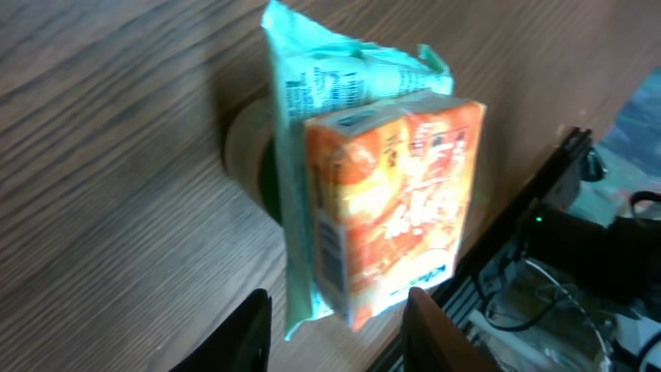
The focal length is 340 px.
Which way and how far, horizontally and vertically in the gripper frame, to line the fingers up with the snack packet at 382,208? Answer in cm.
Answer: 1.6 cm right, 2.2 cm up
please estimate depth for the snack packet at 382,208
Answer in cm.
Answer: Roughly 10.1 cm
